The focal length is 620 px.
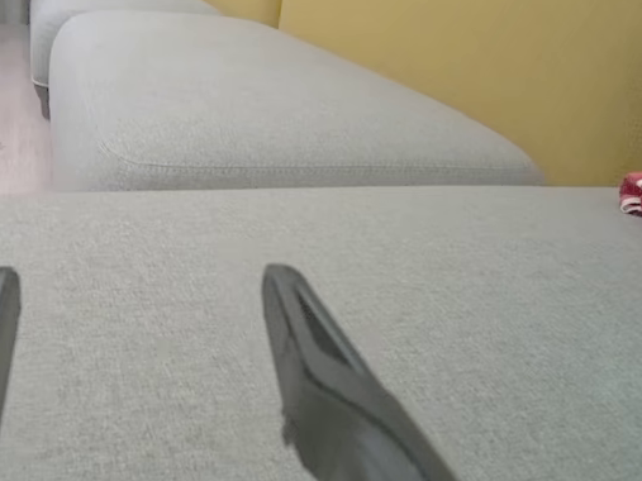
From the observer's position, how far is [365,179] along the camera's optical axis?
0.713 m

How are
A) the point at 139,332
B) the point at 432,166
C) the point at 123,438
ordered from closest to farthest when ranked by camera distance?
the point at 123,438 → the point at 139,332 → the point at 432,166

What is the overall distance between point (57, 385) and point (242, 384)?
0.249ft

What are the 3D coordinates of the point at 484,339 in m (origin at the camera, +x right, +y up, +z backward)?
(0.074, -0.047, -0.324)

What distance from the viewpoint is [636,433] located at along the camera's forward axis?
0.953ft

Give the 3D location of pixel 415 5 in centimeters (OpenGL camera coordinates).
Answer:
(15.5, 40.1, -113.3)

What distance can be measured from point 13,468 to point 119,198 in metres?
0.263

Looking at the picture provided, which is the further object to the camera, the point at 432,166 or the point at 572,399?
the point at 432,166

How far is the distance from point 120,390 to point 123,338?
0.033 m

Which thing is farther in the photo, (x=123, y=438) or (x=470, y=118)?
(x=470, y=118)

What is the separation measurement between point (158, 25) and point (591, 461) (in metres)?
1.127

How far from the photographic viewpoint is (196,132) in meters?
0.669

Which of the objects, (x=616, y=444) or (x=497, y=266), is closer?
(x=616, y=444)

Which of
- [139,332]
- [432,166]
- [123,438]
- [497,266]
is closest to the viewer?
[123,438]

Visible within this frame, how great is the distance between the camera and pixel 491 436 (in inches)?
10.52

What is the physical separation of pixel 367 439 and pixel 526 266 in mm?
354

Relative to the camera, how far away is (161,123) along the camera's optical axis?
67.2 cm

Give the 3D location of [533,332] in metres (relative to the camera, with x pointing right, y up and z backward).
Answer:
(0.099, -0.045, -0.340)

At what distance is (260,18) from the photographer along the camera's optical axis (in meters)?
1.735

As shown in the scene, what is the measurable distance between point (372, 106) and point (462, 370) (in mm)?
581

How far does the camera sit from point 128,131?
0.662m

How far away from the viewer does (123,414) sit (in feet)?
0.743

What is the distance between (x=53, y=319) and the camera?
0.267 metres
